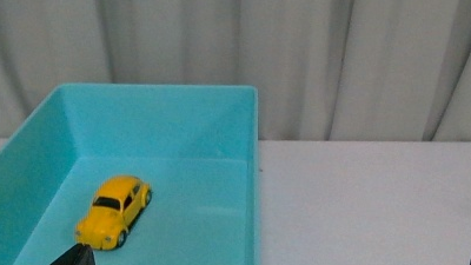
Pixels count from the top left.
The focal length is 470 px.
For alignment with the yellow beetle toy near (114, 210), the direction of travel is left.
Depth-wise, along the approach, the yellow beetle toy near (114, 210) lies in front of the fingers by twenty-nine centimetres.
